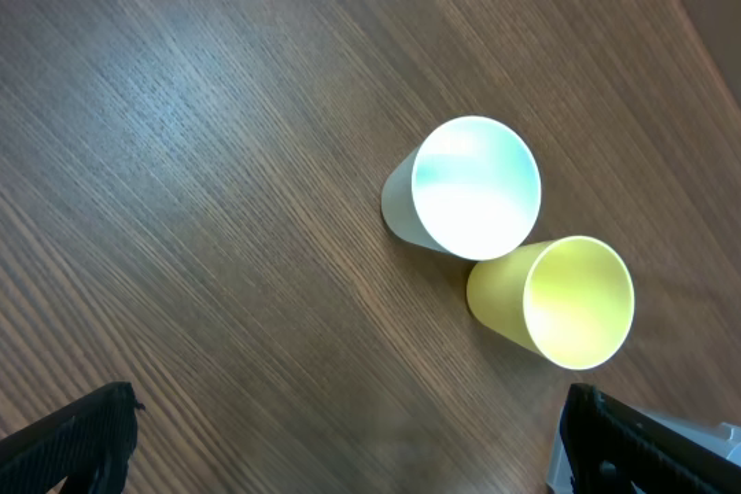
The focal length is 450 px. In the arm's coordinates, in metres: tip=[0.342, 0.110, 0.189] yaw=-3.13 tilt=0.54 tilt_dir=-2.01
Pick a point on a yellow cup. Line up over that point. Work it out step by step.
Yellow cup: pixel (550, 294)
Spot straight below the gripper: (272, 306)
Gap right in the image ~ 0.189 m
Gap up in the image ~ 0.008 m
Image right, in the arm's axes = (cos(yaw), sin(yaw)) = (cos(-3.13), sin(-3.13)) = (-1.000, -0.012)
Image up, in the arm's axes = (-sin(yaw), cos(yaw)) = (0.012, -1.000)
Move = gap right * image right + gap up * image up = 0.189 * (-1.000, -0.012) + 0.008 * (0.012, -1.000) = (-0.189, -0.010) m
Goal = tip + move = (0.342, 0.110) + (-0.189, -0.010) = (0.153, 0.100) m
Distance to move = sqrt((-0.189)**2 + (-0.010)**2) = 0.189 m
Lined up before moving (within 0.02 m)? 0.189 >= 0.02, so no
